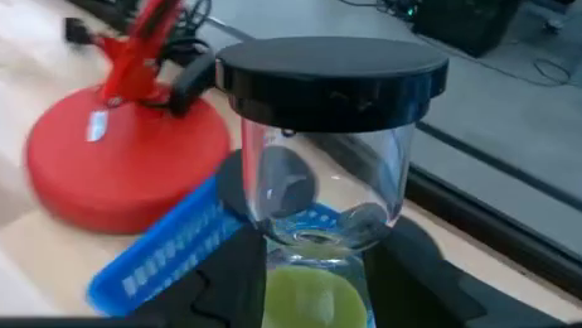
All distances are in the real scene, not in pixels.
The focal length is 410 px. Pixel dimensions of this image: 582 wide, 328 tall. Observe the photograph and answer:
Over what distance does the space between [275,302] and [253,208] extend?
0.025m

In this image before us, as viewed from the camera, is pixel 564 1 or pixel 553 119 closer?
pixel 553 119

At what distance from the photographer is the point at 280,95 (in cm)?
6.9

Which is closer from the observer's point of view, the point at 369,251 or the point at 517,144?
the point at 369,251

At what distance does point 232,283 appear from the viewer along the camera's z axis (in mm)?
70

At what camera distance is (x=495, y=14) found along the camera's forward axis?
2529 millimetres

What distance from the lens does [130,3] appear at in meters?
0.441

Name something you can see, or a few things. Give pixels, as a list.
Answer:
- clear jar (320, 191)

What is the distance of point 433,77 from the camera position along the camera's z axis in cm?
7.4

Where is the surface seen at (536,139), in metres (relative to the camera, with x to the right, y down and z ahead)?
(1.189, -0.119, 2.035)

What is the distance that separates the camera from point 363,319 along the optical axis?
0.325 ft

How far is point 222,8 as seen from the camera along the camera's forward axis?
2.534m

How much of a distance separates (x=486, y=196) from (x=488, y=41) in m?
1.440

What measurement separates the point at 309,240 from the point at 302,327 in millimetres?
26

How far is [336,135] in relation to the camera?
0.075 meters

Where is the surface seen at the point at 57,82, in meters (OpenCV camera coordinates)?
(-0.215, -0.075, 0.369)

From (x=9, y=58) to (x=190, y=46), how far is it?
0.175 meters
